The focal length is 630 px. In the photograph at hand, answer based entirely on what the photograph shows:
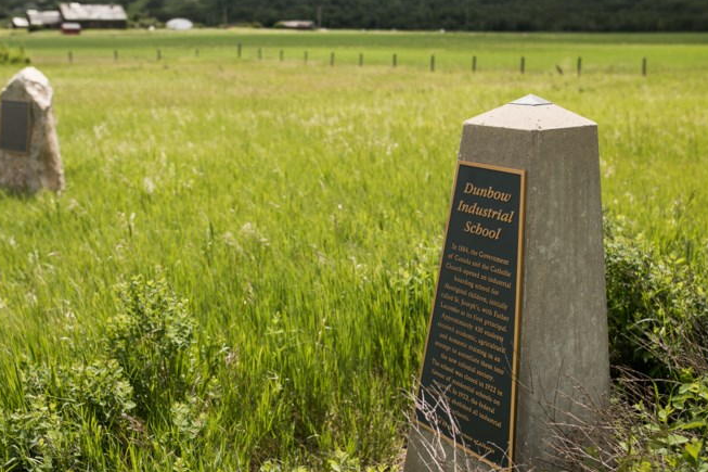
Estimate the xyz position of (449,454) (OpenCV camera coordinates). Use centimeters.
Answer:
(51, 119, 349)

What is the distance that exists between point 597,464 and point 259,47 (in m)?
68.8

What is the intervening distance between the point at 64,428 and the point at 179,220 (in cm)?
410

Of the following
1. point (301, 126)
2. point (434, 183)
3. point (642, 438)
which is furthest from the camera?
point (301, 126)

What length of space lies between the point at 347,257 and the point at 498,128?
2853 mm

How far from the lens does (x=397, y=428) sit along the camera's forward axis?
4.18 metres

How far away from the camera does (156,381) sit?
3.89 meters

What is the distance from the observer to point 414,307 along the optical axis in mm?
4907

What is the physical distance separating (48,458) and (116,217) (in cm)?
510

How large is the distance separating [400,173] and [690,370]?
6.11m

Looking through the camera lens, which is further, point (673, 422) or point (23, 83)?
point (23, 83)

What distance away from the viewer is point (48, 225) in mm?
7770

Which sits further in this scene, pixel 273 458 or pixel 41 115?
pixel 41 115

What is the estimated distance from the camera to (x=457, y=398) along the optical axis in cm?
346

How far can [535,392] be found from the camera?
10.4 ft

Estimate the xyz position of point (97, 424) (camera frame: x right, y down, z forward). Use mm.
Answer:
(-1421, 1043, 3383)

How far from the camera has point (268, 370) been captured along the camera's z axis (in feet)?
13.7

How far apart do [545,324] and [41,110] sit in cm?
911

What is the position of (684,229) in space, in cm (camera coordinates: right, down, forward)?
(310, -6, 619)

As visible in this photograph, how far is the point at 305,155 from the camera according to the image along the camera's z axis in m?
10.5

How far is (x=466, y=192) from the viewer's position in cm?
340

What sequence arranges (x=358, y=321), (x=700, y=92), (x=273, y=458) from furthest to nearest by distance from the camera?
1. (x=700, y=92)
2. (x=358, y=321)
3. (x=273, y=458)

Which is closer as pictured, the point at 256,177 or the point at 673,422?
the point at 673,422
